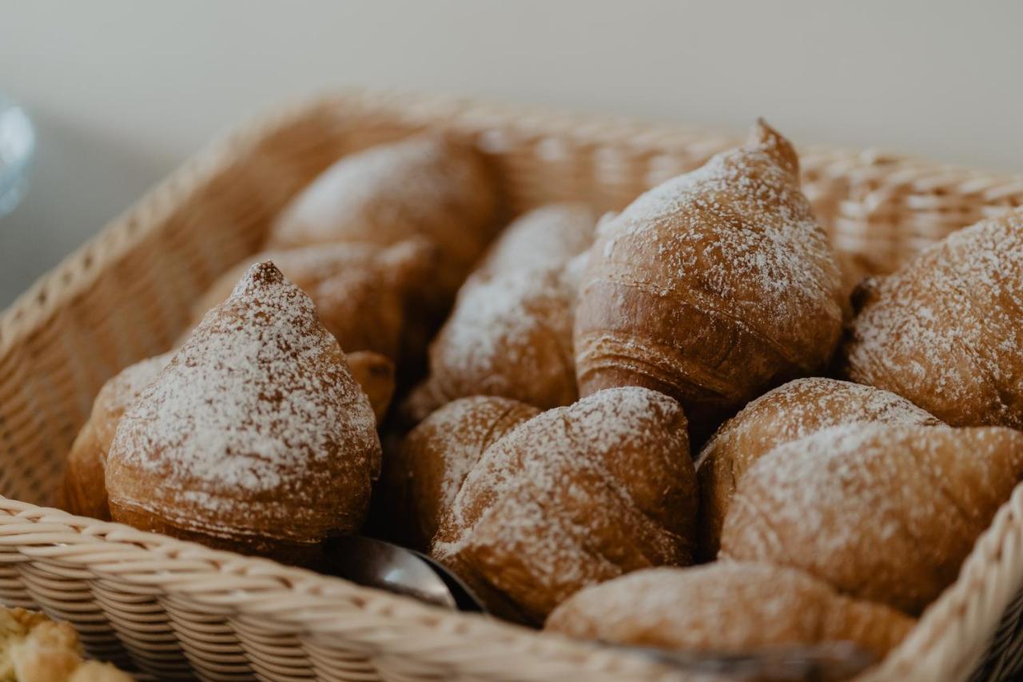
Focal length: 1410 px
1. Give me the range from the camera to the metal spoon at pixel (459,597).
405 mm.
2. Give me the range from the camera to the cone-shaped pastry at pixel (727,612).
355 mm.
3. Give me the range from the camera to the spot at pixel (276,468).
419 mm.
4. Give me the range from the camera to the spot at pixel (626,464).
407 mm.
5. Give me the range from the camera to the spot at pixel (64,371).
553 mm.
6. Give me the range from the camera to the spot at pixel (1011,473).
386 mm.
